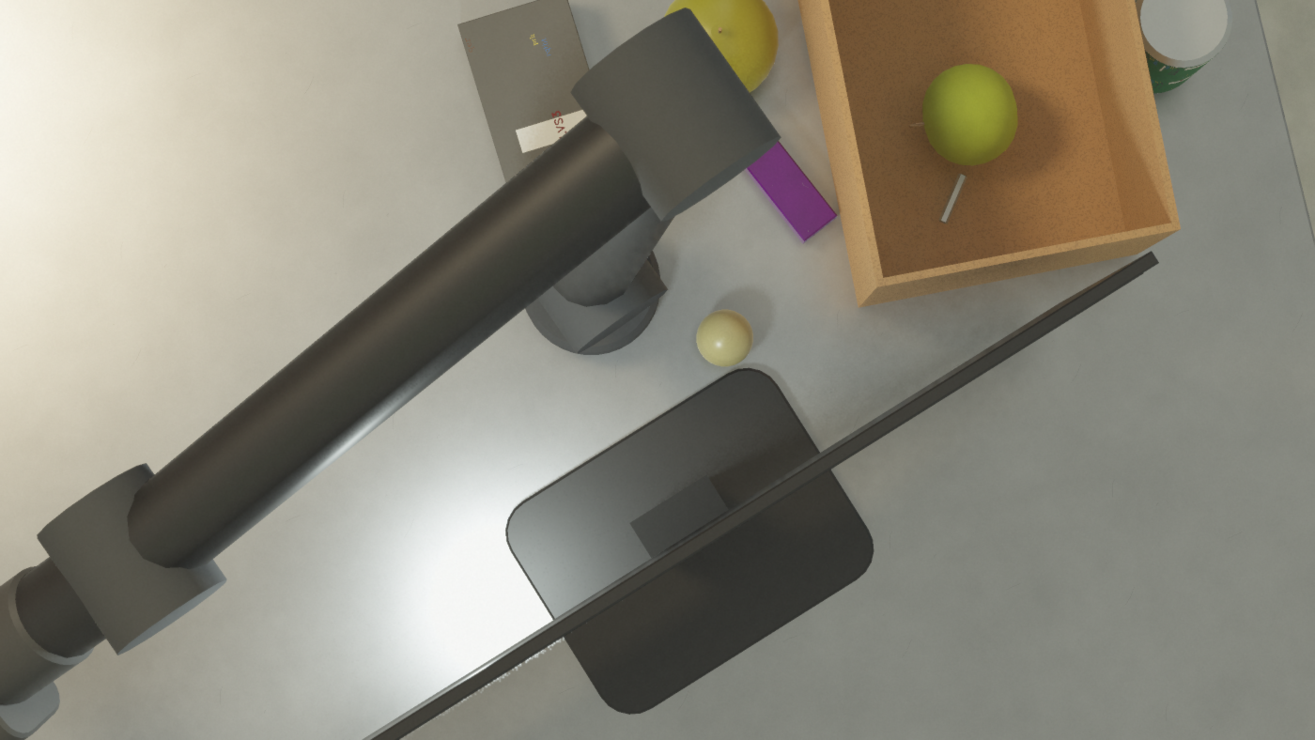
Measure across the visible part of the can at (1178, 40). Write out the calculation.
Physical size ~ 5.8 cm
Edges: (1144, 47), (1229, 30)
Apparent size = sqrt((1229 - 1144)**2 + (47 - 30)**2) = 87 px
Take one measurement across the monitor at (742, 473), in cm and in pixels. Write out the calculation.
Physical size ~ 16.9 cm
Edges: (694, 395), (822, 600)
Apparent size = sqrt((822 - 694)**2 + (600 - 395)**2) = 242 px
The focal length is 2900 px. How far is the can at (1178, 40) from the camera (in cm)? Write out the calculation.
Distance = focal length * physical size / apparent size = 2900 * 5.8 / 87 = 193.3 cm
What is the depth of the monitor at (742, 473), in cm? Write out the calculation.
Distance = focal length * physical size / apparent size = 2900 * 16.9 / 242 = 202.5 cm
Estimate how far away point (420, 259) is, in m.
1.519
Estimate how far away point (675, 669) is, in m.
2.013
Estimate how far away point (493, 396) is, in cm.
203.4
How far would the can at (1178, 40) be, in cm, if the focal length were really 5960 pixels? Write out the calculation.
Distance = focal length * physical size / apparent size = 5960 * 5.8 / 87 = 397.3 cm
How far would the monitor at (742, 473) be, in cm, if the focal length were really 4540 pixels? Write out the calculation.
Distance = focal length * physical size / apparent size = 4540 * 16.9 / 242 = 317.0 cm
